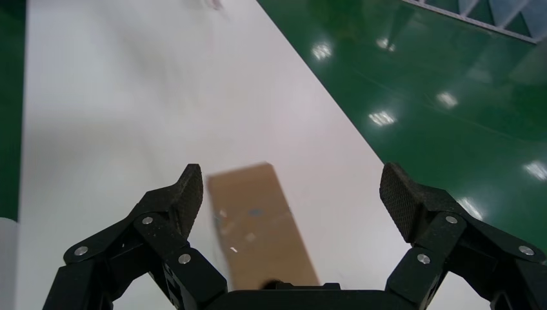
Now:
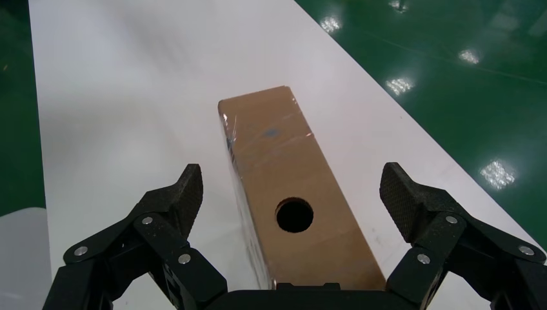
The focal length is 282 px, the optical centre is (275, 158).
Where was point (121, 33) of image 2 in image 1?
[119, 54]
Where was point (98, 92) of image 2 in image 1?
[89, 111]
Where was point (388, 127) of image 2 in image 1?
[363, 176]
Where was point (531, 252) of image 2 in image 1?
on the gripper
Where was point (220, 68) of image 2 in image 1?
[212, 101]
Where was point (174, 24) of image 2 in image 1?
[172, 52]
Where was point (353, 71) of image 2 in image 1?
[336, 118]
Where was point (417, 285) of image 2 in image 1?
on the gripper
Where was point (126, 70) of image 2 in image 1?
[119, 92]
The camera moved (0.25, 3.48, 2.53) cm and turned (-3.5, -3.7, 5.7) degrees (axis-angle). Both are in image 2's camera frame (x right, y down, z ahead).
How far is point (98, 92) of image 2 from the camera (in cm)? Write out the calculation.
Same point in image 1: (89, 111)
Lens distortion: small
Corrected for the turn = (89, 111) rotated by (3.5, 3.7, -5.7) degrees = (108, 113)
Shift in y = 113 − 92 = 21 px
Pixels from centre = 113 − 158 = -45 px
Depth = (focal length × move down − pixels from centre × move ahead) / shift = (282 × 3.48 − (-45) × 2.53) / 21 = (981.36 − (-113.85)) / 21 = 1095.21 / 21 = 52.2 cm
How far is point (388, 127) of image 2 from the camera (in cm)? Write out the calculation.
Same point in image 1: (363, 176)
Lens distortion: small
Corrected for the turn = (363, 176) rotated by (3.5, 3.7, -5.7) degrees = (384, 149)
Shift in y = 149 − 127 = 22 px
Pixels from centre = 149 − 158 = -9 px
Depth = (focal length × move down − pixels from centre × move ahead) / shift = (282 × 3.48 − (-9) × 2.53) / 22 = (981.36 − (-22.77)) / 22 = 1004.13 / 22 = 45.6 cm
